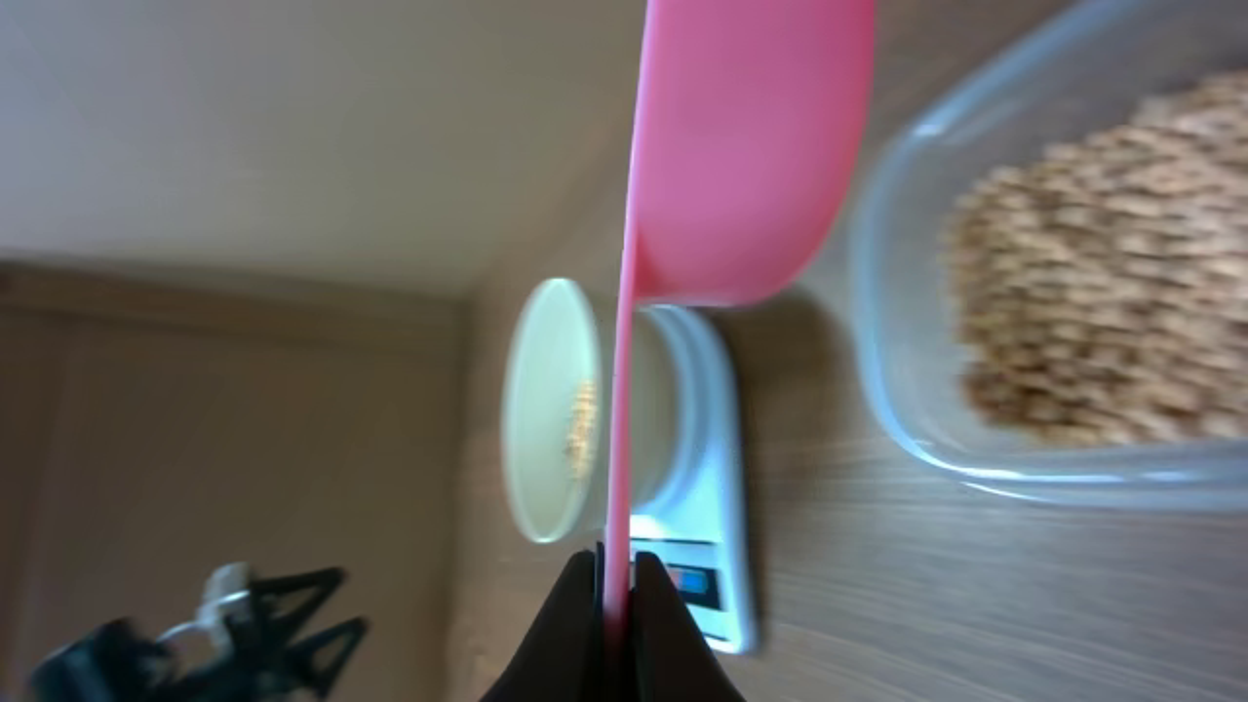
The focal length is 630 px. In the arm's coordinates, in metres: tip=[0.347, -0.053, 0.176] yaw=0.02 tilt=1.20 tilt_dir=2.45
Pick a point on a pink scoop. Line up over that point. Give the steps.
Pink scoop: pixel (755, 65)
Spot straight below the gripper: (1211, 543)
Gap right in the image ≈ 0.026 m, ignoring height (the point only appears left of the landing spot because of the viewpoint)
Gap up in the image ≈ 0.073 m
Image right, in the arm's axes = (cos(yaw), sin(yaw)) = (cos(0.02), sin(0.02)) = (1.000, 0.020)
Image up, in the arm's axes = (-sin(yaw), cos(yaw)) = (-0.020, 1.000)
Move = gap right · image right + gap up · image up = 0.026 · (1.000, 0.020) + 0.073 · (-0.020, 1.000) = (0.025, 0.074) m
Target = tip + move = (0.347, -0.053) + (0.025, 0.074) = (0.372, 0.021) m
Distance to move = √(0.025² + 0.074²) = 0.078 m
Lined up before the move (within 0.02 m)? 0.078 ≥ 0.02, so no
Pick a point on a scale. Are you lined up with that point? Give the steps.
Scale: pixel (687, 525)
Spot straight below the gripper: (1211, 543)
Gap right in the image ≈ -0.252 m
Gap up in the image ≈ -0.006 m, ignoring height (the point only appears above the landing spot because of the viewpoint)
Image right, in the arm's axes = (cos(yaw), sin(yaw)) = (cos(0.02), sin(0.02)) = (1.000, 0.020)
Image up, in the arm's axes = (-sin(yaw), cos(yaw)) = (-0.020, 1.000)
Move = gap right · image right + gap up · image up = -0.252 · (1.000, 0.020) + (-0.006) · (-0.020, 1.000) = (-0.252, -0.011) m
Target = tip + move = (0.347, -0.053) + (-0.252, -0.011) = (0.095, -0.064) m
Distance to move = √((-0.252)² + (-0.011)²) = 0.252 m
Lined up (within 0.02 m)? 0.252 ≥ 0.02, so no
